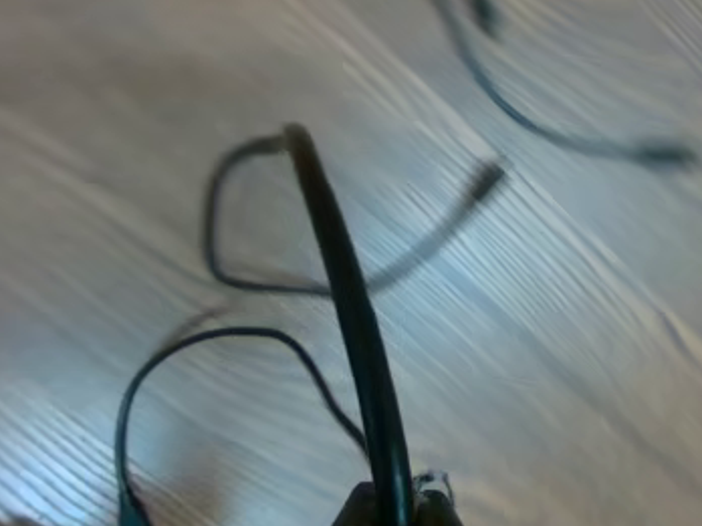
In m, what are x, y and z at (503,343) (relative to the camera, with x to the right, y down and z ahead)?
(0.096, 0.051, 0.404)

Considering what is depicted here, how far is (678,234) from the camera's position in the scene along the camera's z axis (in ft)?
1.328

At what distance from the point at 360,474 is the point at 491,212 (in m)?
0.182

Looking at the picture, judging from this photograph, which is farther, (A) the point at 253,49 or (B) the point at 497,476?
(B) the point at 497,476

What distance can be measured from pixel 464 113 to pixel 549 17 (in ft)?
0.255

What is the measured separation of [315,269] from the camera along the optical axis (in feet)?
1.287

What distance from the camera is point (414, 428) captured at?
0.405 metres

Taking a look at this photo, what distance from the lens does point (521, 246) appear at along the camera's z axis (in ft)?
1.309

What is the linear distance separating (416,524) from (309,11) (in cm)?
34.8

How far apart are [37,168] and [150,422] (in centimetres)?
15.7

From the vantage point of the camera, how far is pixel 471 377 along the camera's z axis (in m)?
0.404

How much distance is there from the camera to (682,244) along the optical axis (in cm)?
40.6

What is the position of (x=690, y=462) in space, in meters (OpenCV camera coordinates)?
(0.230, 0.135, 0.419)

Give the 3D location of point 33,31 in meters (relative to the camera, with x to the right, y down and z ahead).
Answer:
(-0.170, -0.125, 0.373)

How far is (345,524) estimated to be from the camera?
3.09 inches

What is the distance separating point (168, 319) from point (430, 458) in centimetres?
18.1

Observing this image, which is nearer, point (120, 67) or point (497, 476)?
point (120, 67)

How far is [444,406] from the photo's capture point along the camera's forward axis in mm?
404

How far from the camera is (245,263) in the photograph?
390mm

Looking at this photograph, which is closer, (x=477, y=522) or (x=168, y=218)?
(x=168, y=218)
